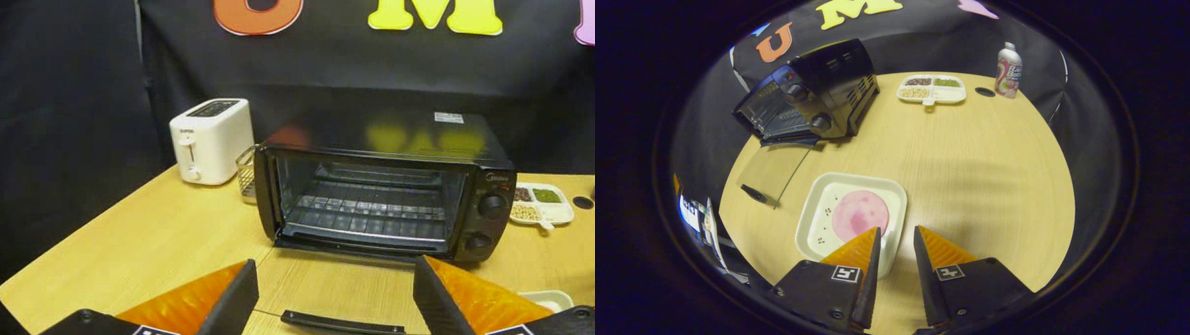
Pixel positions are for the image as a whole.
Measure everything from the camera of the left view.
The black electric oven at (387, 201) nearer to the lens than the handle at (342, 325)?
no

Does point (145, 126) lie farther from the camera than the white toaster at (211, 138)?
yes

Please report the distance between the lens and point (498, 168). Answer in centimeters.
It's roughly 29.4 centimeters from the lens.

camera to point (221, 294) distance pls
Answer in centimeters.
That's 11.8 centimeters.

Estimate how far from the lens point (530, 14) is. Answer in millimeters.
That's 516 millimeters.

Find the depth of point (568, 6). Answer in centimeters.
Depth: 46.0 centimeters.

